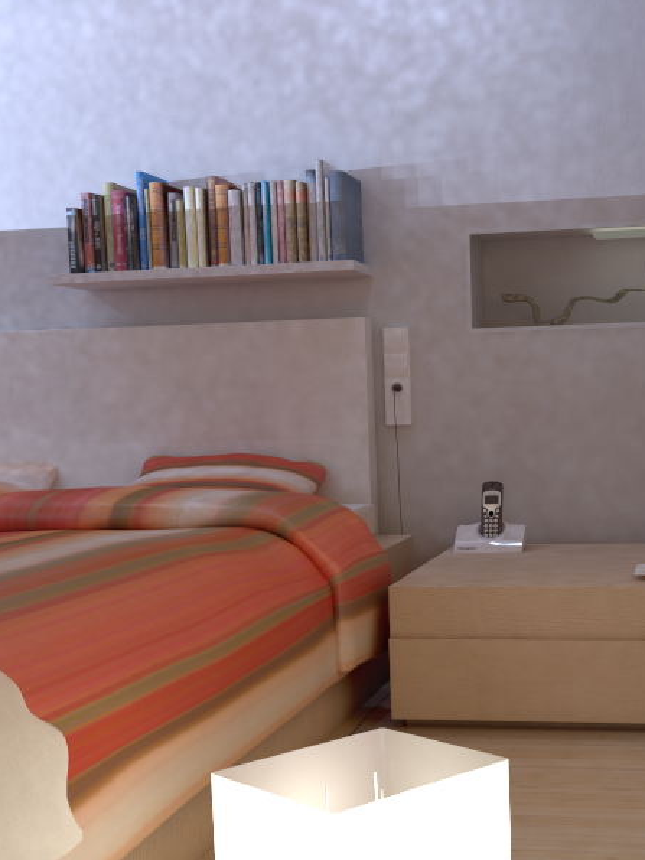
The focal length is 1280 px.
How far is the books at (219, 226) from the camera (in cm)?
373.4
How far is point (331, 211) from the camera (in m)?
3.610
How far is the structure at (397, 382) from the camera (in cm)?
380.4
